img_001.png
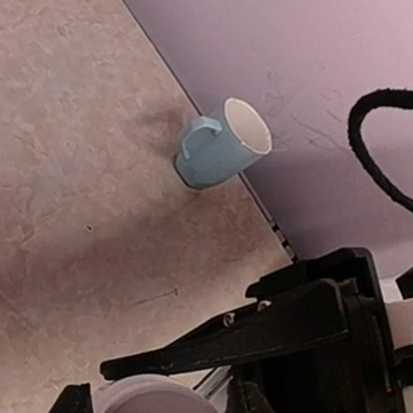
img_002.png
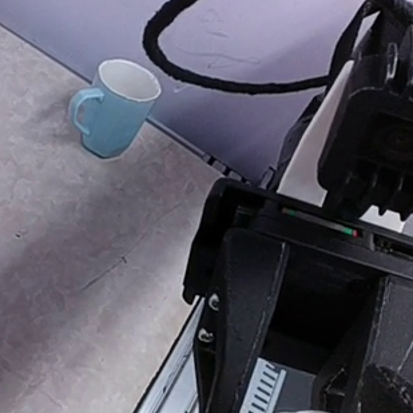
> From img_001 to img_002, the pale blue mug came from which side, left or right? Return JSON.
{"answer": "right"}
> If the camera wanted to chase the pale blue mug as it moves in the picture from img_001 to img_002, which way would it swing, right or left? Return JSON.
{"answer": "left"}
